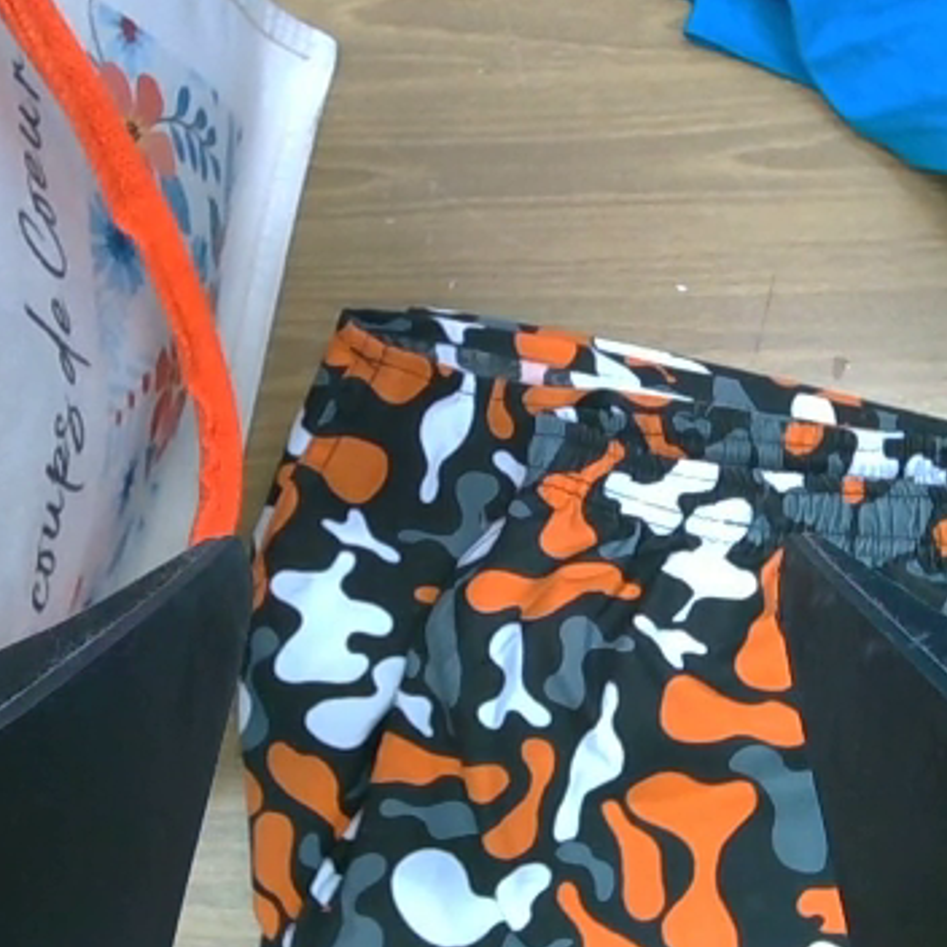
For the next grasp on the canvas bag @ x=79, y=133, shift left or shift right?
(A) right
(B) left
(B)

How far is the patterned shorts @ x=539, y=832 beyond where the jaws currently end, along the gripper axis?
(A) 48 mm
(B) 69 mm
(A)

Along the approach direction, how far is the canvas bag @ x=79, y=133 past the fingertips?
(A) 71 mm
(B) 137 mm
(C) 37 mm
(B)

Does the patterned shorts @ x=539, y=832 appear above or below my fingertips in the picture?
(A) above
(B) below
(B)

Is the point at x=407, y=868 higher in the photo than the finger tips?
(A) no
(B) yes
(A)

